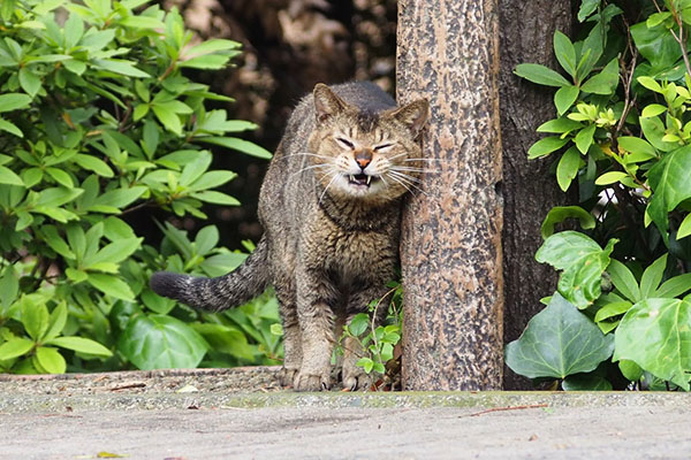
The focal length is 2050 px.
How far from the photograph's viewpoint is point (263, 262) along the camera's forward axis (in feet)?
32.4

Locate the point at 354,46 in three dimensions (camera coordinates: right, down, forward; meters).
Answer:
(0.07, -1.48, 16.50)

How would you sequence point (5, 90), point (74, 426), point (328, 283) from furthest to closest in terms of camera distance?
point (5, 90), point (328, 283), point (74, 426)

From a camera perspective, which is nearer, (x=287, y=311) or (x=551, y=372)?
(x=551, y=372)

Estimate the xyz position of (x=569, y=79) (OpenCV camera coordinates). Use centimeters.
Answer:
(87, -58, 794)

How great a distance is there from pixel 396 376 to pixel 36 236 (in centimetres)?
330

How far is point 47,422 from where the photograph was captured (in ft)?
22.8

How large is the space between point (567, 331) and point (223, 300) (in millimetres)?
2802

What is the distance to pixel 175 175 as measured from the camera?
11258 mm

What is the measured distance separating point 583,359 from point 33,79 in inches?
148

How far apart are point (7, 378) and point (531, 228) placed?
2972mm

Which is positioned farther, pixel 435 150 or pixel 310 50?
pixel 310 50

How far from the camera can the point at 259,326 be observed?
39.9ft

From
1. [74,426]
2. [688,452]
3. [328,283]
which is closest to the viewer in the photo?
[688,452]

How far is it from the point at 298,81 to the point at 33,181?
6556 millimetres

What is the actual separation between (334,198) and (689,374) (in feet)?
6.42

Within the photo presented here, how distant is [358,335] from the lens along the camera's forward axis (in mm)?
8148

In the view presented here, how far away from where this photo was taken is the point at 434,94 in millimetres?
7578

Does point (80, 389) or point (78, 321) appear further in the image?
point (78, 321)

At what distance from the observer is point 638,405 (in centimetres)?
637

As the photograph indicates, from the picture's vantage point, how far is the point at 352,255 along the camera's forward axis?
27.3 feet

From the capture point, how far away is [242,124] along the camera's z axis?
11.6 m

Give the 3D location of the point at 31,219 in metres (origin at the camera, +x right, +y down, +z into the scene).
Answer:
(-1.54, -0.05, 10.05)
